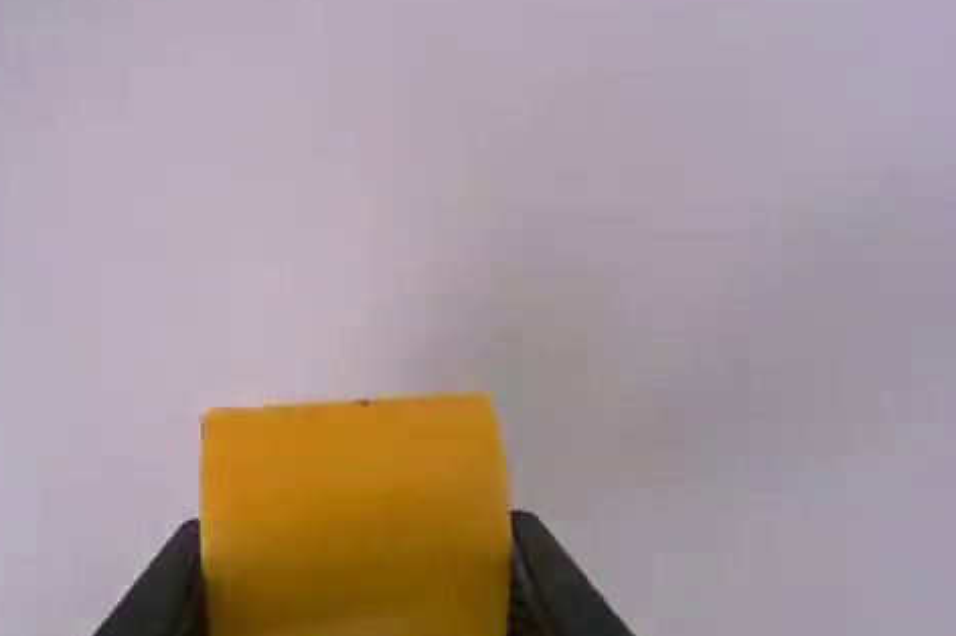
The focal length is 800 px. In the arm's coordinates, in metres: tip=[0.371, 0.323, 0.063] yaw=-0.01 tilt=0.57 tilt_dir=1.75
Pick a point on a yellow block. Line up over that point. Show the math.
Yellow block: pixel (357, 525)
Where the gripper would land: (368, 561)
Error right in the picture ≈ 0.002 m
Error up in the picture ≈ 0.008 m
Picture right, in the arm's axes = (cos(yaw), sin(yaw)) = (cos(-0.01), sin(-0.01)) = (1.000, -0.010)
Picture up, in the arm's axes = (-sin(yaw), cos(yaw)) = (0.010, 1.000)
Move = error right × picture right + error up × picture up = 0.002 × (1.000, -0.010) + 0.008 × (0.010, 1.000) = (0.002, 0.008) m
New position = tip + move = (0.371, 0.323) + (0.002, 0.008) = (0.373, 0.331) m
Length of the move = √(0.002² + 0.008²) = 0.008 m
Lined up to begin with (within 0.02 m)? 0.008 < 0.02, so yes
